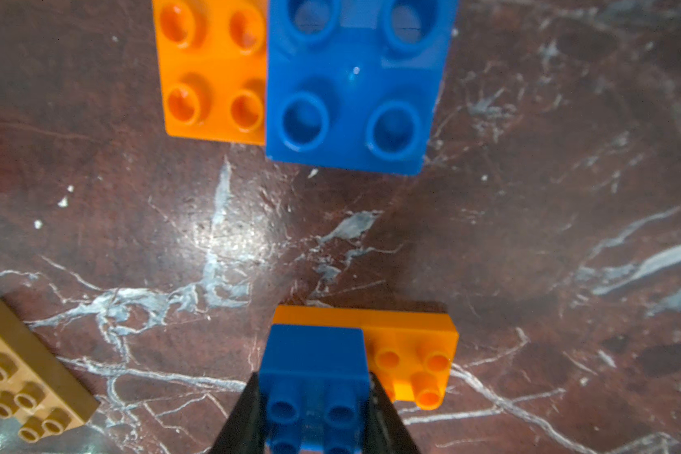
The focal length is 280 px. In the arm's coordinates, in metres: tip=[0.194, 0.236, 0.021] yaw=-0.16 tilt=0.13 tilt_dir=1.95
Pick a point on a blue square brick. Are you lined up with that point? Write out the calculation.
Blue square brick: pixel (314, 353)
Spot straight below the gripper: (313, 385)
Error right in the image ≈ 0.001 m
Error up in the image ≈ 0.017 m
Image right, in the arm's axes = (cos(yaw), sin(yaw)) = (cos(-0.16), sin(-0.16)) = (0.987, -0.159)
Image up, in the arm's axes = (-sin(yaw), cos(yaw)) = (0.159, 0.987)
Move = error right * image right + error up * image up = 0.001 * (0.987, -0.159) + 0.017 * (0.159, 0.987) = (0.004, 0.017) m
Target = tip + move = (0.194, 0.236) + (0.004, 0.017) = (0.198, 0.253) m
Length of the move = sqrt(0.004^2 + 0.017^2) = 0.017 m
Lined up (within 0.02 m)? 0.017 < 0.02, so yes
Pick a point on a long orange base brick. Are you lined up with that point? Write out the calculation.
Long orange base brick: pixel (409, 340)
Spot straight below the gripper: (313, 385)
Error right in the image ≈ 0.033 m
Error up in the image ≈ 0.014 m
Image right, in the arm's axes = (cos(yaw), sin(yaw)) = (cos(-0.16), sin(-0.16)) = (0.987, -0.159)
Image up, in the arm's axes = (-sin(yaw), cos(yaw)) = (0.159, 0.987)
Move = error right * image right + error up * image up = 0.033 * (0.987, -0.159) + 0.014 * (0.159, 0.987) = (0.035, 0.009) m
Target = tip + move = (0.194, 0.236) + (0.035, 0.009) = (0.229, 0.245) m
Length of the move = sqrt(0.035^2 + 0.009^2) = 0.036 m
Lined up (within 0.02 m)? 0.036 >= 0.02, so no
